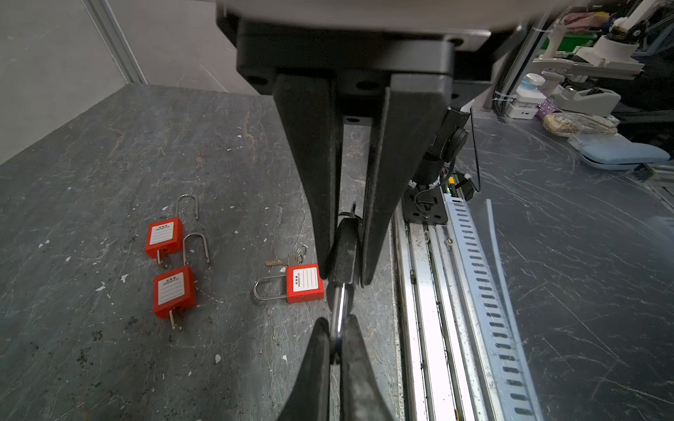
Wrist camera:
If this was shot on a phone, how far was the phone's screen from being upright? about 50°
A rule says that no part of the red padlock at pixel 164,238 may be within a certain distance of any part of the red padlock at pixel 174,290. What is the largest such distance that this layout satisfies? about 0.022 meters
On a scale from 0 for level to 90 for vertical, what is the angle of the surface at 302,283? about 2°
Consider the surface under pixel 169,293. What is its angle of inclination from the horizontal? about 1°
